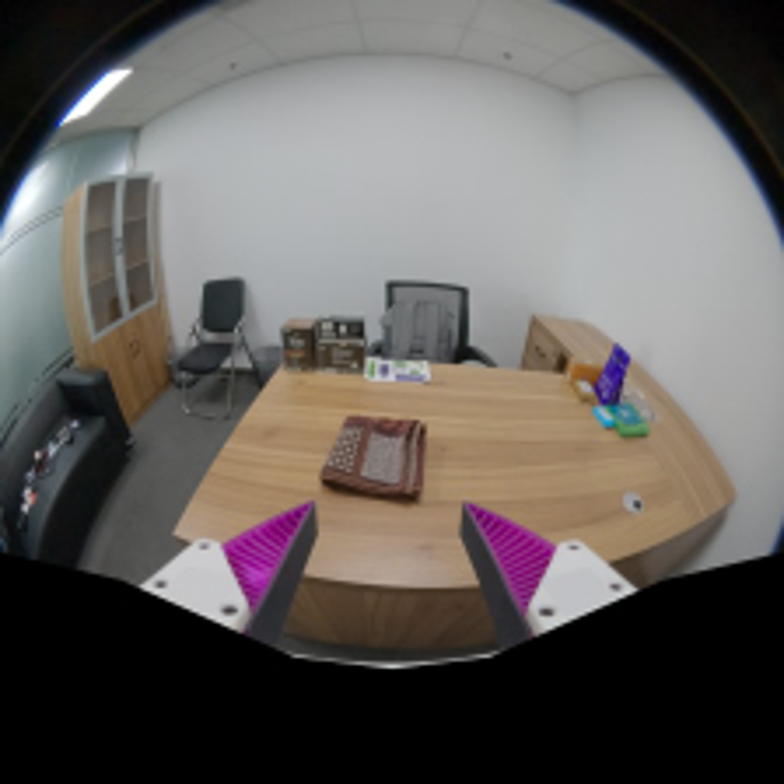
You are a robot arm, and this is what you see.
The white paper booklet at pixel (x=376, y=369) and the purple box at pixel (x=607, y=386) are 757 mm apart.
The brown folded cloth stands 54 mm high.
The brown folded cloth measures 173 mm across.
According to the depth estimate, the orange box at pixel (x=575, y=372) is 913 mm from the camera.
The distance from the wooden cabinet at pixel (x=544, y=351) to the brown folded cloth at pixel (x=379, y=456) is 1263 mm.
